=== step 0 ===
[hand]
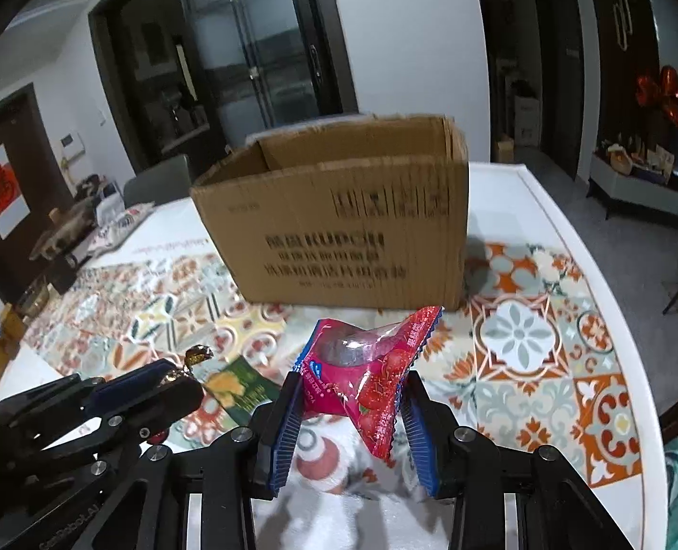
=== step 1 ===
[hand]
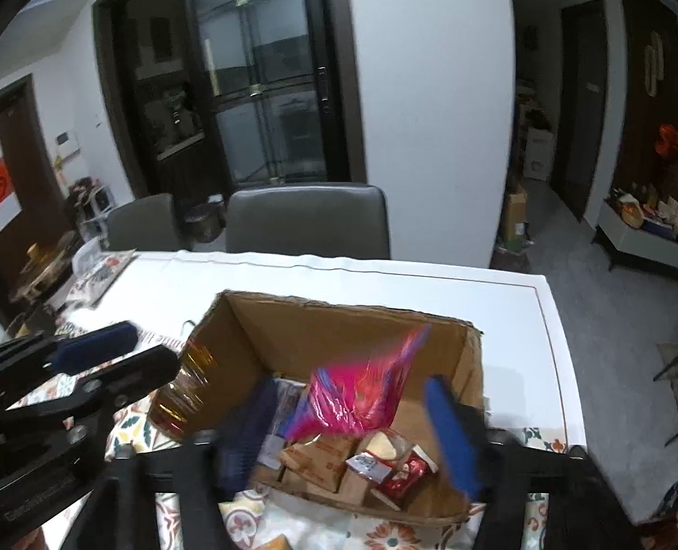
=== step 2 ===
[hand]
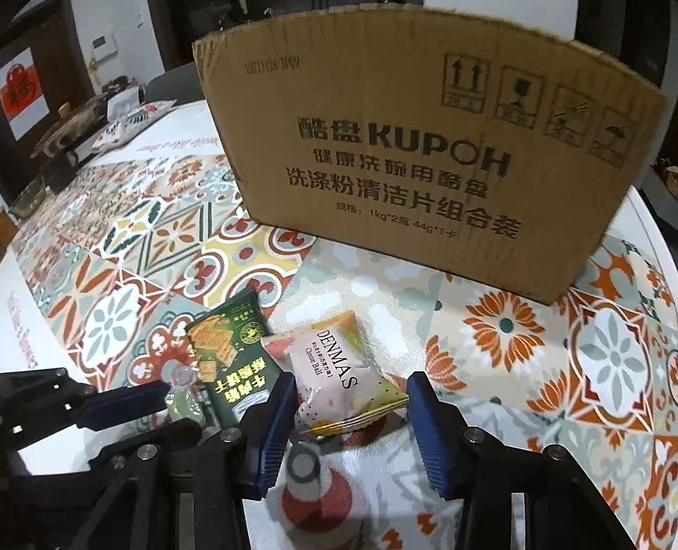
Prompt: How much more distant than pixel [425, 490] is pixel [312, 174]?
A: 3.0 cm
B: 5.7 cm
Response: B: 5.7 cm

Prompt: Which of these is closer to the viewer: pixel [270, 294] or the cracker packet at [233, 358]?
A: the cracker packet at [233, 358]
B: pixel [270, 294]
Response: A: the cracker packet at [233, 358]

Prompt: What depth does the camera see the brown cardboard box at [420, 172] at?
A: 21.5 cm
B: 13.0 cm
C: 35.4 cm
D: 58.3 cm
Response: B: 13.0 cm

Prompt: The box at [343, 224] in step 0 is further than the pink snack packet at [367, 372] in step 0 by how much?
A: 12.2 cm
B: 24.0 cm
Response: A: 12.2 cm

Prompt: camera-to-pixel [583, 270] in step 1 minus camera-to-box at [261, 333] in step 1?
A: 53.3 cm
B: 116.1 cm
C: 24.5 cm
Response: B: 116.1 cm

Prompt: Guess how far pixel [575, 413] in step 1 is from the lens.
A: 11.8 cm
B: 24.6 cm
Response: B: 24.6 cm

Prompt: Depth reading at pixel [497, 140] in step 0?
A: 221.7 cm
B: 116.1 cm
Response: B: 116.1 cm

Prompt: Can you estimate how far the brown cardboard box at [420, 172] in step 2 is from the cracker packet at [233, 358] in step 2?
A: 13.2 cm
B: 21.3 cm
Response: A: 13.2 cm

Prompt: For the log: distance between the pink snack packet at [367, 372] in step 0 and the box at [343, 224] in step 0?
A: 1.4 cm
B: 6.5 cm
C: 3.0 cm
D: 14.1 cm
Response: D: 14.1 cm

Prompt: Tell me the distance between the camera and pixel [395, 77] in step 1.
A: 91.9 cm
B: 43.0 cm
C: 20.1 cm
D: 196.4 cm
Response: A: 91.9 cm

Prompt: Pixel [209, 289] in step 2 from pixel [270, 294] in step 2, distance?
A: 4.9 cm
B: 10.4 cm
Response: A: 4.9 cm

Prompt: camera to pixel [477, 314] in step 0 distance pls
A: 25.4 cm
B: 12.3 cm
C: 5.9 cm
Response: A: 25.4 cm

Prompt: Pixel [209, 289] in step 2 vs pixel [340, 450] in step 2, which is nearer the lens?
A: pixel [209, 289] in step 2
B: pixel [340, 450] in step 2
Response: B: pixel [340, 450] in step 2

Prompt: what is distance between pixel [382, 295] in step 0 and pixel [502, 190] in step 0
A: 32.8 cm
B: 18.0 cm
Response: A: 32.8 cm

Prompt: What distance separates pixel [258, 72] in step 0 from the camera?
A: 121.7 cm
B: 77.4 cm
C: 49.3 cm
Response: A: 121.7 cm

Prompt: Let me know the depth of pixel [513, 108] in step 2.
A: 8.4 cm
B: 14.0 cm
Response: A: 8.4 cm

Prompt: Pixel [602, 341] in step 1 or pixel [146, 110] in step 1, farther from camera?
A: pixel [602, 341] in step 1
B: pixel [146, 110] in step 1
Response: B: pixel [146, 110] in step 1

